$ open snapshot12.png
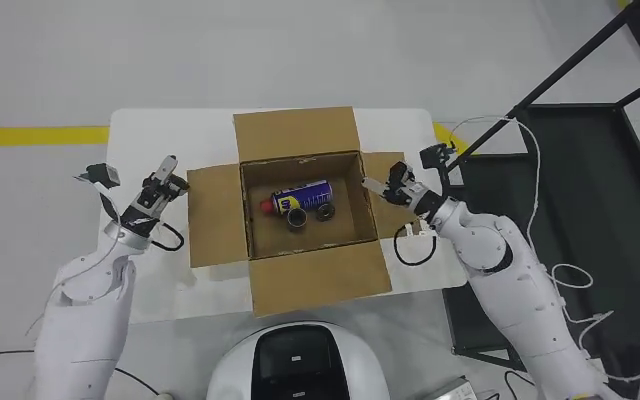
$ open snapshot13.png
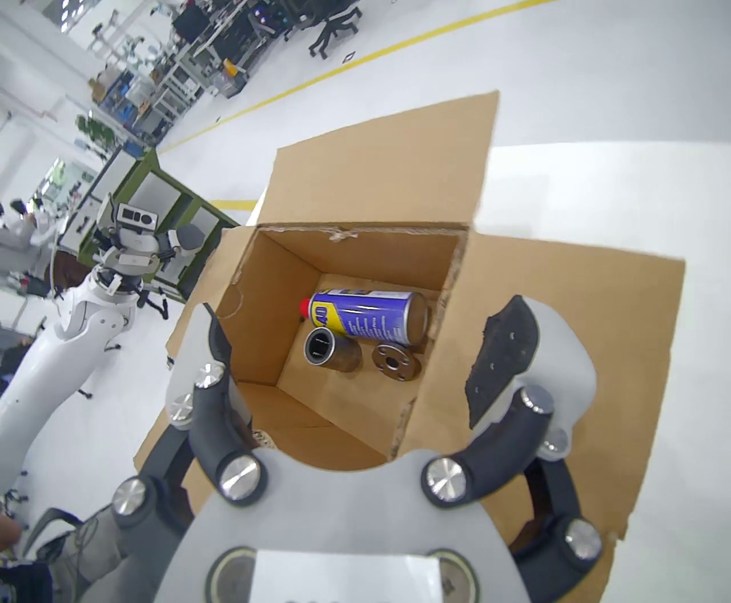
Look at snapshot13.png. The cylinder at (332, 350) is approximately 4.7 centimeters in width.
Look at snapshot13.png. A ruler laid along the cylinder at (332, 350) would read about 8.2 centimeters.
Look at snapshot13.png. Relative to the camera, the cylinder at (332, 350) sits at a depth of 34.6 centimeters.
